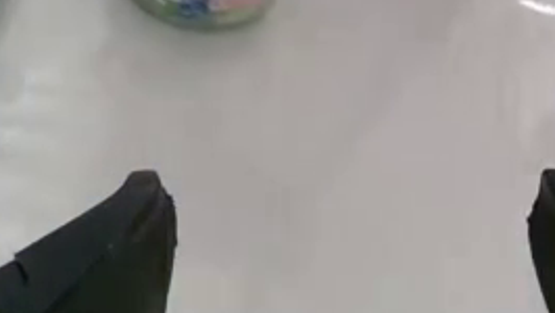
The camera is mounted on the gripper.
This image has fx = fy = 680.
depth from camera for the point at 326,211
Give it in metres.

0.31

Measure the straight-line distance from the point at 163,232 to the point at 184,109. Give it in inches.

8

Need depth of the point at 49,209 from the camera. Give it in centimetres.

27

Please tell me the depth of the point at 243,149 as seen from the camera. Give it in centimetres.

31

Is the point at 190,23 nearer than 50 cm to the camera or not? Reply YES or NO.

YES

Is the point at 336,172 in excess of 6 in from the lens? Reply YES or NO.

YES

